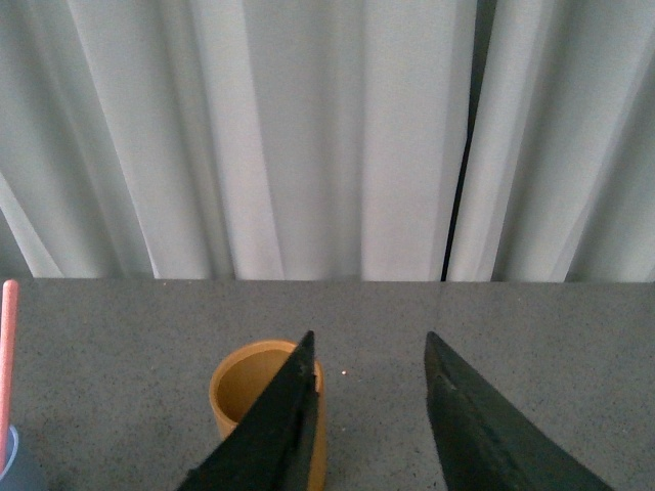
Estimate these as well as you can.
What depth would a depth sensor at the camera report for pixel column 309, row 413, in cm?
8.6 cm

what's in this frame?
A dark two-fingered gripper is in front of an orange cup on a gray surface, with part of a blue cup holding a pink stick at the left edge and pale curtains behind.

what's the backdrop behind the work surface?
Light gray curtains hang behind it.

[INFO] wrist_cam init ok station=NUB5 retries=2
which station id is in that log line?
The station is NUB5.

